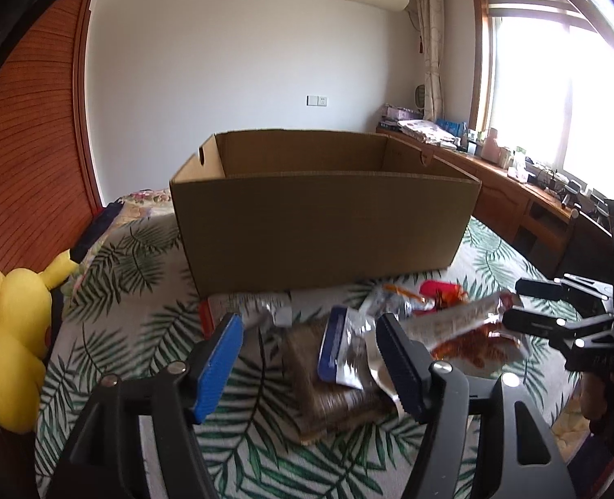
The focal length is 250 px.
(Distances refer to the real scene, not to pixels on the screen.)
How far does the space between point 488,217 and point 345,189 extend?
1.393 m

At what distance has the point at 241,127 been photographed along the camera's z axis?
1.769 metres

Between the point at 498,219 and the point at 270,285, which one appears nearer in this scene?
the point at 270,285

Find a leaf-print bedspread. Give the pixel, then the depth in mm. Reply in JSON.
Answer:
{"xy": [122, 320], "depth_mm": 195}

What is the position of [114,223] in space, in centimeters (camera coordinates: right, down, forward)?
(-73.0, -10.2, 74.2)

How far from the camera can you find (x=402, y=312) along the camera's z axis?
0.684 feet

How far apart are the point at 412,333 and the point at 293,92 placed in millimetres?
2036

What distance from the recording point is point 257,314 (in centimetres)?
20.0

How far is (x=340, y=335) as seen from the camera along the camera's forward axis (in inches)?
6.72

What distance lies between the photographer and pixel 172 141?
64.76 inches

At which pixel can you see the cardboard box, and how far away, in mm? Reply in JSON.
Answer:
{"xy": [321, 226], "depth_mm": 210}

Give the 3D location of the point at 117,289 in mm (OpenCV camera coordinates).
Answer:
(-222, 46, 228)

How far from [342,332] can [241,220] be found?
114 millimetres

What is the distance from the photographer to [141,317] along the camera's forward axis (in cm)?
20.4

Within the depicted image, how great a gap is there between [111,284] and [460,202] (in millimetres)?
411

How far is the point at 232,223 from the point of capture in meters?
0.190

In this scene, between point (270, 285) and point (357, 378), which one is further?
point (270, 285)

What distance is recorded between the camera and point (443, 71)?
147.0 cm

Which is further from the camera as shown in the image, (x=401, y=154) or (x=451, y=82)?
(x=451, y=82)
